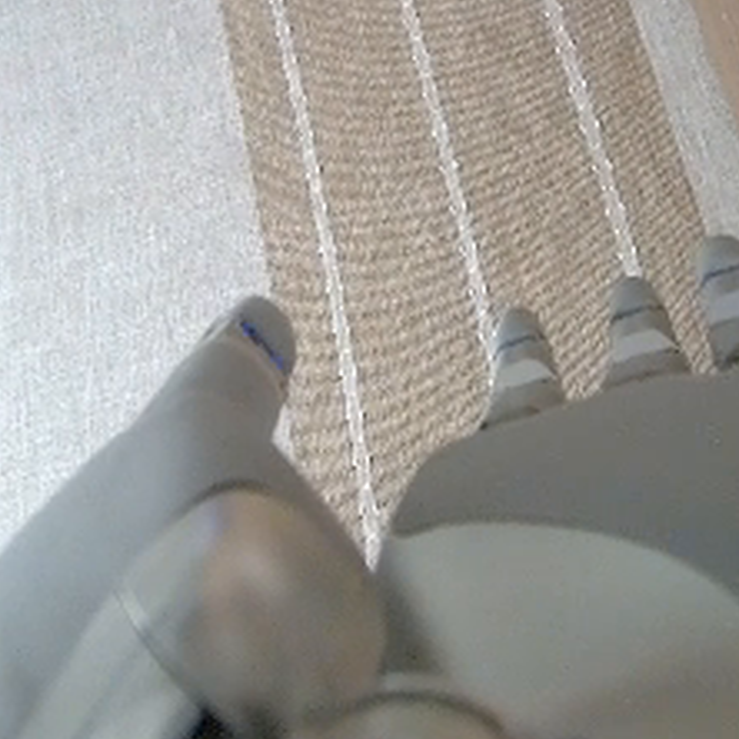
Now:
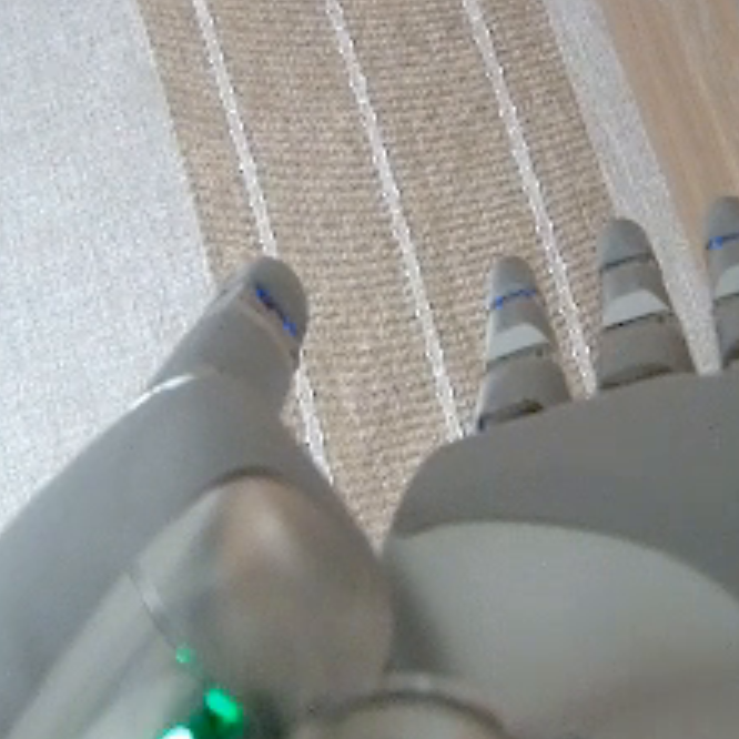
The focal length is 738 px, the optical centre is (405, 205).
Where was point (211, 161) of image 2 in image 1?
[289, 240]
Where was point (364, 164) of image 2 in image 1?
[450, 256]
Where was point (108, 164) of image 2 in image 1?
[188, 236]
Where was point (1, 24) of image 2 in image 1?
[104, 91]
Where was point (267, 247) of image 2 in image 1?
[341, 337]
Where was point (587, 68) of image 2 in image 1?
[708, 165]
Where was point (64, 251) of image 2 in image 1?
[137, 322]
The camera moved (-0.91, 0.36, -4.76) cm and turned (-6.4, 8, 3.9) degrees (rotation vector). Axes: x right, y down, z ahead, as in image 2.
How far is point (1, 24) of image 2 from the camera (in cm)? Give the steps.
Match in image 1: (104, 91)
Lens distortion: small, but non-square pixels can throw off triangulation
Depth: about 63.9 cm
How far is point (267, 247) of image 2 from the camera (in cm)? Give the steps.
Match in image 1: (341, 337)
Lens distortion: small, but non-square pixels can throw off triangulation
Depth: about 58.0 cm
